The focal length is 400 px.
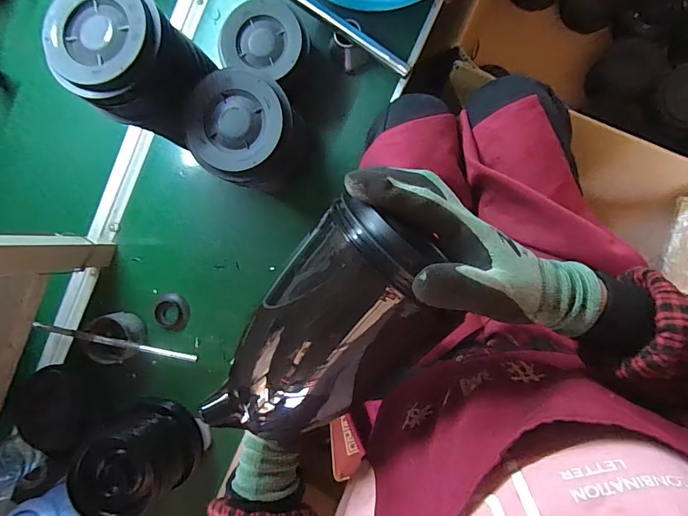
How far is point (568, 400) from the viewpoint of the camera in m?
0.244

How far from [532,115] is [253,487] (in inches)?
19.46

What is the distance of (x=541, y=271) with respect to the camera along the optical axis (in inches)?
11.09

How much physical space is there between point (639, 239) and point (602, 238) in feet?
0.949

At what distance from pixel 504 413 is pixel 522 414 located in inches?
0.55

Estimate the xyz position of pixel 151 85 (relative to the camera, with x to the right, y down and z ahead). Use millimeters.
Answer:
(-199, -178, 418)

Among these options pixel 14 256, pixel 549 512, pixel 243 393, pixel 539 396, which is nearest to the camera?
pixel 549 512

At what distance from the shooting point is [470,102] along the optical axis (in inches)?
21.59

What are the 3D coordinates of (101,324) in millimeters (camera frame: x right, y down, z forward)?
(-377, 103, 630)

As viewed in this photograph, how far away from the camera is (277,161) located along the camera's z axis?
2.003 ft

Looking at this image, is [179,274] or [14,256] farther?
[179,274]

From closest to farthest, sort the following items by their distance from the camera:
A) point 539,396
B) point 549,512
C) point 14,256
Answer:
point 549,512, point 539,396, point 14,256

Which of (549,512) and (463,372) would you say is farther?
(463,372)

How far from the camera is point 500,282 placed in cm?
25.2

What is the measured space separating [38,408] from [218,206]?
0.400m

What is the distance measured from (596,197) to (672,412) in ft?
1.683

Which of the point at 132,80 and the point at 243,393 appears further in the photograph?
the point at 132,80

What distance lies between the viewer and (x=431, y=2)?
0.562 m

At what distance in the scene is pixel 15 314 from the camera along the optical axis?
560mm

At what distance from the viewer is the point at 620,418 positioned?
0.726 ft

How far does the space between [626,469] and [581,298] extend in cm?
11.0

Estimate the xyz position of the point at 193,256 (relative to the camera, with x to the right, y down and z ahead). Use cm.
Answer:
(-23.8, -0.2, 63.9)

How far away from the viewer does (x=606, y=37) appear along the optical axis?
902 mm
